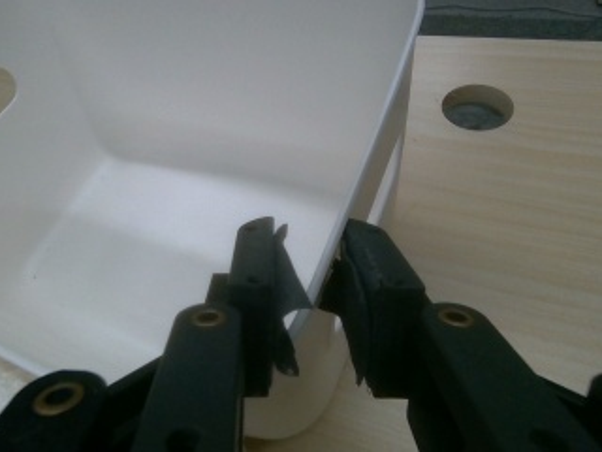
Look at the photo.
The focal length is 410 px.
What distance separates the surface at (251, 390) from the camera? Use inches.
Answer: around 3.0 in
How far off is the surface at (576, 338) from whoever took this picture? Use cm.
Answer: around 22.2 cm
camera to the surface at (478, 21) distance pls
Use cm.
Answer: around 132.8 cm
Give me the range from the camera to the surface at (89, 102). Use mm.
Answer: around 284 mm
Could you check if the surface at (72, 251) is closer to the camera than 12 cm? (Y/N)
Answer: N
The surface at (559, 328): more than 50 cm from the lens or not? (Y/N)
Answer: N
